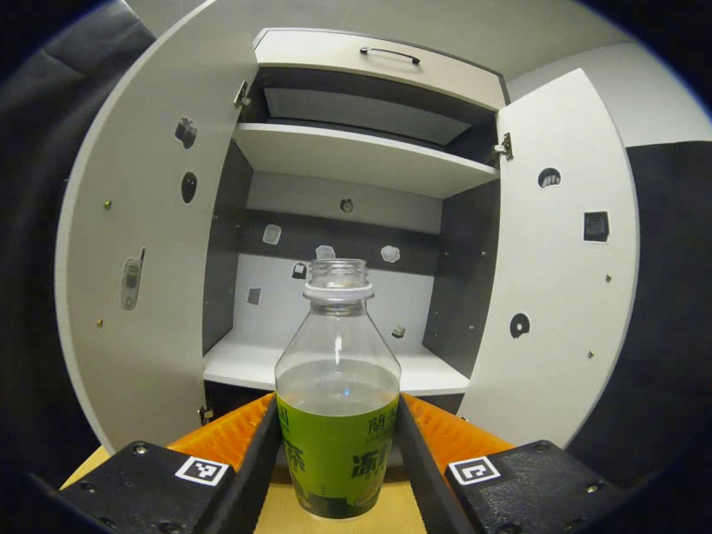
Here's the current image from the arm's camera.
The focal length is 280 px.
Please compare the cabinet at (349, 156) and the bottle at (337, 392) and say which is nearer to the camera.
The bottle.

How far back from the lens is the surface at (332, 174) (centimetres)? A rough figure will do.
61 centimetres.

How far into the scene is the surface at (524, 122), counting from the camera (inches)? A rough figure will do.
14 inches.

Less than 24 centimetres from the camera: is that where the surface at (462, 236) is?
No.

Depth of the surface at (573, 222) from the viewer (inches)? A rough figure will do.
11 inches.

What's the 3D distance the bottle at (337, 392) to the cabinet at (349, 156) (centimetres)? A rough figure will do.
48 centimetres.

